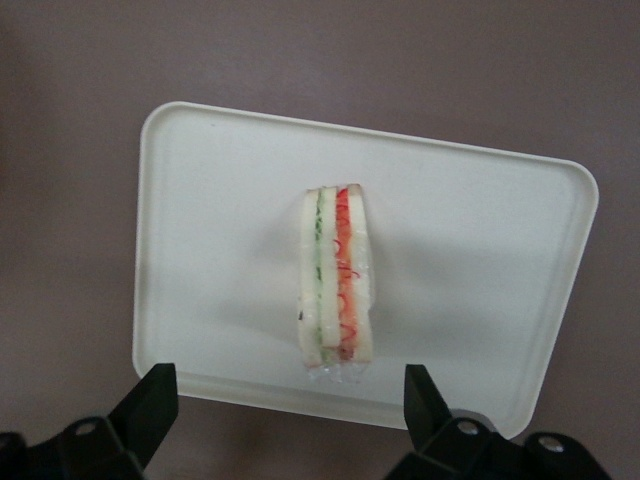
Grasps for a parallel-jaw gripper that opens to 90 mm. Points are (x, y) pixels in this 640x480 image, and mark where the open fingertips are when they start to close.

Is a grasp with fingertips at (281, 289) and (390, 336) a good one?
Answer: Yes

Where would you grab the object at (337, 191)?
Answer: [[287, 280], [383, 279]]

